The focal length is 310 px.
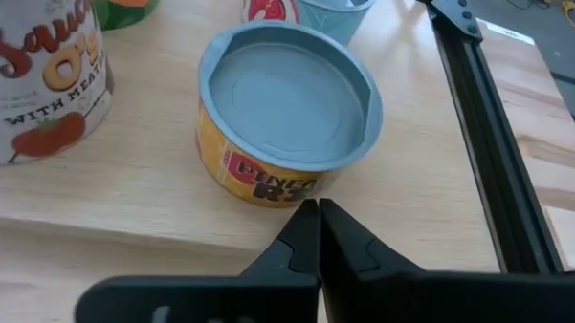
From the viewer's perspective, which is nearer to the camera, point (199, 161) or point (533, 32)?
point (199, 161)

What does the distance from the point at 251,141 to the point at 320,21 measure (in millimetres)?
77

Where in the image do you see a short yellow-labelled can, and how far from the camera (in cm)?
(286,116), 10.8 cm

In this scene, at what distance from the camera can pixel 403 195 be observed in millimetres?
145

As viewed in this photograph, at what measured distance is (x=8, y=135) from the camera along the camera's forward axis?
0.09 meters

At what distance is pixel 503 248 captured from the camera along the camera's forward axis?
18.8 cm

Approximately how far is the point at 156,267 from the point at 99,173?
0.06 metres

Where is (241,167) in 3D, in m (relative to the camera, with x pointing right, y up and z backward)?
(-0.015, -0.002, -0.098)

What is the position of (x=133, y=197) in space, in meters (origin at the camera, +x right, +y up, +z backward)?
(-0.053, -0.012, -0.106)

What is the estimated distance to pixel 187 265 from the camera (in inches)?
5.63

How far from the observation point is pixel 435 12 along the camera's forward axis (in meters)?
0.28

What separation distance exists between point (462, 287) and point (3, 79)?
107mm

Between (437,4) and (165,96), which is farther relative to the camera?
(437,4)

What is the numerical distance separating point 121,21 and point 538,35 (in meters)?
2.98

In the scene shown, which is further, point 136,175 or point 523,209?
point 523,209

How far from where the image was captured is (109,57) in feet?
0.42

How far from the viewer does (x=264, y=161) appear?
0.09 m

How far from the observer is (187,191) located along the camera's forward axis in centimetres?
11.2
